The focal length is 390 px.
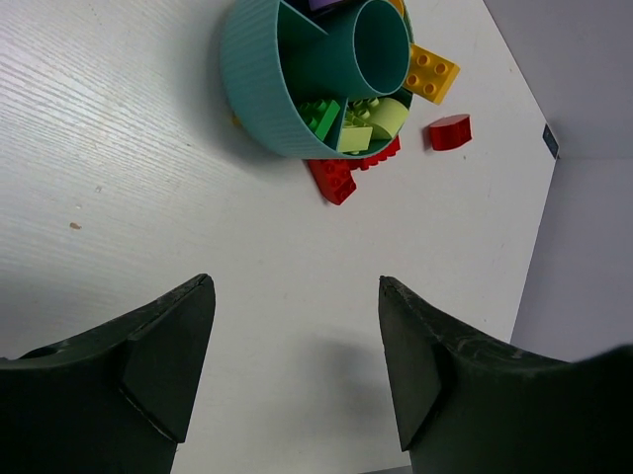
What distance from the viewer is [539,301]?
85.8 centimetres

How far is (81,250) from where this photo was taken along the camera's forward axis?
0.27 m

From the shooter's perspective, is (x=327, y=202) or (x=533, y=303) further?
(x=533, y=303)

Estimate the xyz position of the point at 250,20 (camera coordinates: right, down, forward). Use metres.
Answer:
(-0.038, -0.145, 0.252)

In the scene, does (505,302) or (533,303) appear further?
(533,303)

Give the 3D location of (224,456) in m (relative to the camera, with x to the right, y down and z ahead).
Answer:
(-0.081, 0.207, 0.368)

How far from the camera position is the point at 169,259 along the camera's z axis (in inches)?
12.12

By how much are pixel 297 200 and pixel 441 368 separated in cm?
31.7

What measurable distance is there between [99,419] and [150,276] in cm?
24.6

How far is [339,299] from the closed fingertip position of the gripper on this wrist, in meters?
0.30

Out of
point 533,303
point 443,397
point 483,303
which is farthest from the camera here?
point 533,303

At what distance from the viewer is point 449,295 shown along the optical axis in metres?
0.62

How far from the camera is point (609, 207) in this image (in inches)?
32.43

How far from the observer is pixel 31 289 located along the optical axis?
249 millimetres

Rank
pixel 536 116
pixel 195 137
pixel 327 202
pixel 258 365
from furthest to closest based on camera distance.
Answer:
pixel 536 116, pixel 327 202, pixel 258 365, pixel 195 137

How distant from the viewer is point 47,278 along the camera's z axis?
0.26 m

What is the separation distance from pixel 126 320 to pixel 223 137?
0.826 ft

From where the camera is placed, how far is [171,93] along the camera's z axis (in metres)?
0.29

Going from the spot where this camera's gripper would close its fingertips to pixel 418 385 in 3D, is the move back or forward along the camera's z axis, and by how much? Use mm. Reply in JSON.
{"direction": "back", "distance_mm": 56}

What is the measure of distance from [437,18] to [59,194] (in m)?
0.49

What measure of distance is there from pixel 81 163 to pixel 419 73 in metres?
0.26

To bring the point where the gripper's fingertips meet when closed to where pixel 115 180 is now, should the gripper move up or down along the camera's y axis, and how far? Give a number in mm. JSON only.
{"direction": "up", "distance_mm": 60}

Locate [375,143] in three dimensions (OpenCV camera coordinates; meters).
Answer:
(0.055, -0.080, 0.320)

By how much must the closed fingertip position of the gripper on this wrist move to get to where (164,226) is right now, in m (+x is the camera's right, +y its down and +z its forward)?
(-0.107, -0.028, 0.152)

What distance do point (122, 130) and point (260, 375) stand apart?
0.25 m

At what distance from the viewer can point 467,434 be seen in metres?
0.07
